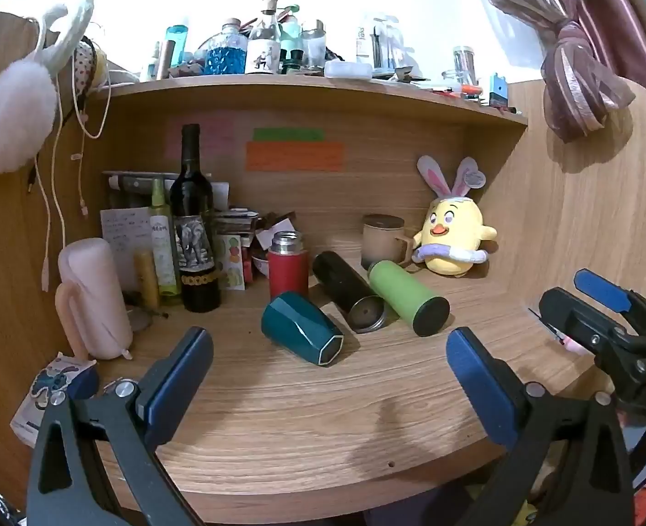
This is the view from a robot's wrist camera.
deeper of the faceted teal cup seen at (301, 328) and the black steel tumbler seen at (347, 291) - The black steel tumbler
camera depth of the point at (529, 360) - 31.1 cm
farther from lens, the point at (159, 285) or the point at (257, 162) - The point at (257, 162)
